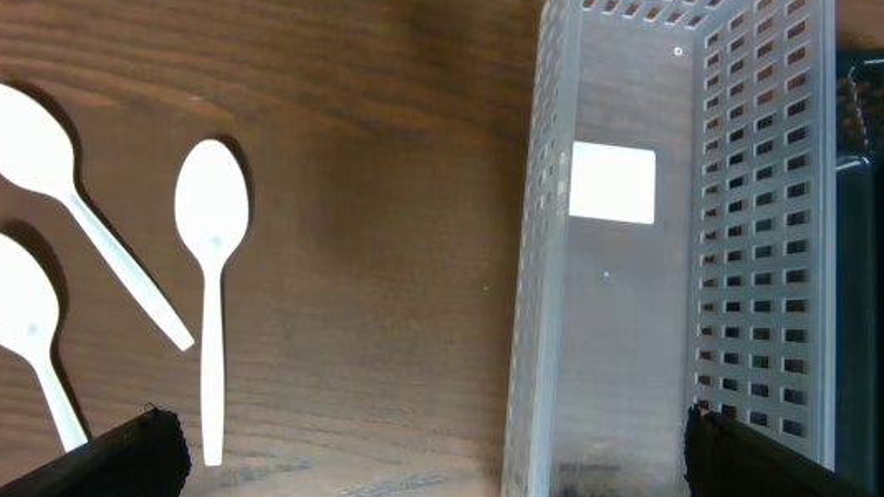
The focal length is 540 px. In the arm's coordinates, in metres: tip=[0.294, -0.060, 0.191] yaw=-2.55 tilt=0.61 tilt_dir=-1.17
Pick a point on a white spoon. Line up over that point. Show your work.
White spoon: at (12, 294)
Where the gripper would land: (375, 363)
Offset right in the image ≈ -0.186 m
Offset up in the image ≈ 0.033 m
Image right, in the arm's axes = (cos(yaw), sin(yaw)) = (cos(-2.55), sin(-2.55)) = (-0.830, -0.558)
Image up, in the arm's axes = (-sin(yaw), cos(yaw)) = (0.558, -0.830)
Move = offset right × image right + offset up × image up = -0.186 × (-0.830, -0.558) + 0.033 × (0.558, -0.830) = (0.173, 0.076) m
New position = tip + move = (0.294, -0.060) + (0.173, 0.076) = (0.467, 0.016) m
Distance to move = √(0.173² + 0.076²) = 0.189 m
Lined up to begin with (within 0.02 m)? 0.189 ≥ 0.02, so no
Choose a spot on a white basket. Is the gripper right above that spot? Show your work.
White basket: at (674, 318)
Where the gripper would land: (375, 363)
Offset right in the image ≈ 0.175 m
Offset up in the image ≈ 0.027 m
Image right, in the arm's axes = (cos(yaw), sin(yaw)) = (cos(-2.55), sin(-2.55)) = (-0.830, -0.558)
Image up, in the arm's axes = (-sin(yaw), cos(yaw)) = (0.558, -0.830)
Move = offset right × image right + offset up × image up = 0.175 × (-0.830, -0.558) + 0.027 × (0.558, -0.830) = (-0.130, -0.120) m
New position = tip + move = (0.294, -0.060) + (-0.130, -0.120) = (0.164, -0.180) m
Distance to move = √((-0.130)² + (-0.120)²) = 0.177 m
Lined up (within 0.02 m)? 0.177 ≥ 0.02, so no
